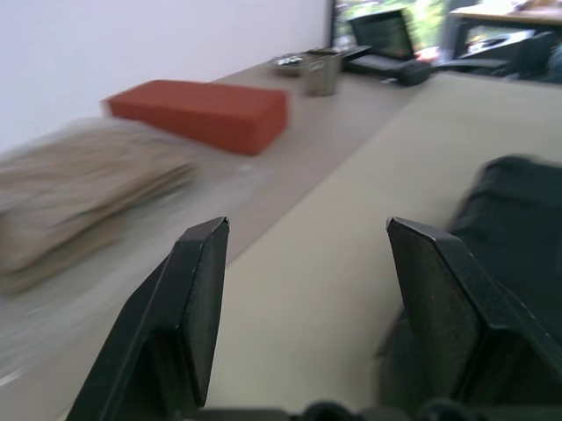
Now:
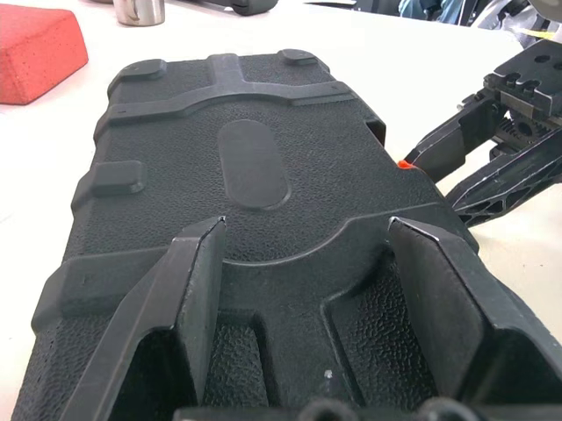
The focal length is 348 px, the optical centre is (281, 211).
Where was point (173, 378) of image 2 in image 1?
on the gripper
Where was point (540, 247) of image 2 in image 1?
out of view
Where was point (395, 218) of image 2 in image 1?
on the gripper
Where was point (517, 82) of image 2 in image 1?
out of view
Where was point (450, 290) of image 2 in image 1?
on the gripper
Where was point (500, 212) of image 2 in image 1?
out of view
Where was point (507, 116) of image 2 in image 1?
out of view
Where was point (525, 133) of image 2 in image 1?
out of view
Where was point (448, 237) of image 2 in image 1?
on the gripper
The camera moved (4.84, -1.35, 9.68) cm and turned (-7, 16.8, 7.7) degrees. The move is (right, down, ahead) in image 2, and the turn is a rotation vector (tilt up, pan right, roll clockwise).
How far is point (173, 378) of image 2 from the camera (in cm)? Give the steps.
Same point in image 1: it moves with the camera, so can't triangulate
Depth by eye: about 6.3 cm
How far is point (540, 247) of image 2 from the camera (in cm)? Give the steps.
Same point in image 1: out of view, so can't triangulate
Depth by eye: about 19.3 cm
